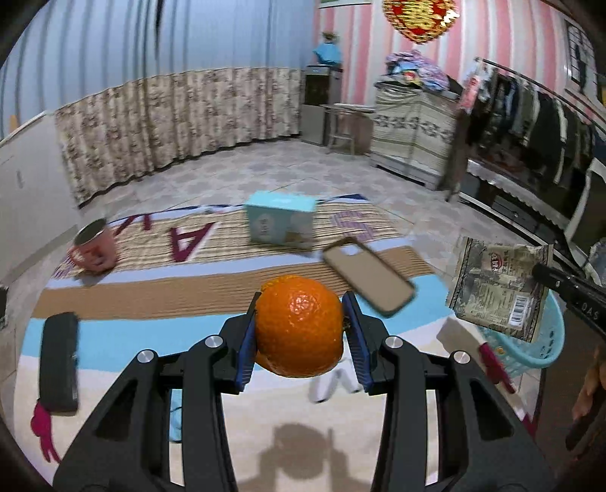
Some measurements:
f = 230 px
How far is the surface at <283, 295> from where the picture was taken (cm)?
9.5cm
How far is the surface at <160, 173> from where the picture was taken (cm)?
192.8cm
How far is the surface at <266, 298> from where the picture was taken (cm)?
9.7cm
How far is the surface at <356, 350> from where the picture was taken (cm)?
8.0cm
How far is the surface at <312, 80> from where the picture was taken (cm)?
237.1cm
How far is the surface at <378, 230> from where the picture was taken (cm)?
42.8cm
